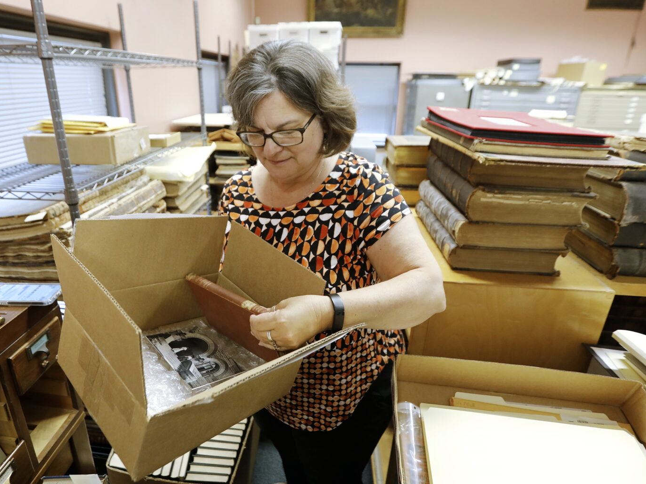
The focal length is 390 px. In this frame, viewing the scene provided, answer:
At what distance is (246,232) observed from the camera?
780 millimetres

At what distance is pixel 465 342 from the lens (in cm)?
125

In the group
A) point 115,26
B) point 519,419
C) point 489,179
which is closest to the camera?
point 519,419

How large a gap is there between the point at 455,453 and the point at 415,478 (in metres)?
0.09

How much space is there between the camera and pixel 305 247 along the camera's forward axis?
0.92 metres

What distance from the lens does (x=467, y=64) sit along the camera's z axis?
217 inches

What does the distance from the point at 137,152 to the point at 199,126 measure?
1394 mm

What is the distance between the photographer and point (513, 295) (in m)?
1.18

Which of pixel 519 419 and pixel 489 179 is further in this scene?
pixel 489 179

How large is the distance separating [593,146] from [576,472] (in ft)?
2.51

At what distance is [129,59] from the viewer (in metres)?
1.52

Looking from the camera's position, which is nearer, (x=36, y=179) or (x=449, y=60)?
(x=36, y=179)

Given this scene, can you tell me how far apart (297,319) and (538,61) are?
15.8 feet

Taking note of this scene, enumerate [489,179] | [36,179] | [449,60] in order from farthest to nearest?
[449,60]
[36,179]
[489,179]

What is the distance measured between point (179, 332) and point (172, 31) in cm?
265

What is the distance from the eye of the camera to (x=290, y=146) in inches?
33.7

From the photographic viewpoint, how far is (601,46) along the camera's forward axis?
5.41m

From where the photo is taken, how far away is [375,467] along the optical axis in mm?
1630

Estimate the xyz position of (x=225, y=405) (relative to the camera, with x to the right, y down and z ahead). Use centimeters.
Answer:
(-13, 22, 52)

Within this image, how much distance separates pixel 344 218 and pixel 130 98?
6.16ft

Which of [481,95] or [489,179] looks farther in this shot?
[481,95]

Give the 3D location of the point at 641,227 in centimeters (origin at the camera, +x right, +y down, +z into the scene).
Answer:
(94, -4, 119)

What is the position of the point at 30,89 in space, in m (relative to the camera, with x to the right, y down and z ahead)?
(-1.31, -0.68, 1.71)
